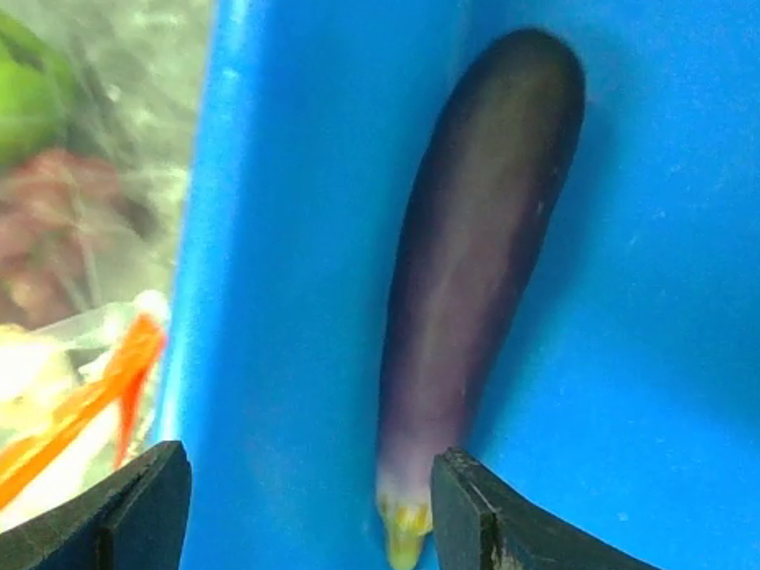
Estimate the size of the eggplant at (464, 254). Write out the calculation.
True size ≈ 17.9 cm
Opposite edges: (378, 507), (540, 31)
Size in the image = √((540 - 378)² + (507 - 31)²) = 503 px
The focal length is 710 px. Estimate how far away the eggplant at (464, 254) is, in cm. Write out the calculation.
Depth = focal length · true size / size in the image = 710 · 17.9 / 503 = 25.3 cm
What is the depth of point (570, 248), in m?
0.271
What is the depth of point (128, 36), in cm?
33.0
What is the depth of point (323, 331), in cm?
23.4
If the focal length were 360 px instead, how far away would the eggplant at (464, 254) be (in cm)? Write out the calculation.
Depth = focal length · true size / size in the image = 360 · 17.9 / 503 = 12.8 cm
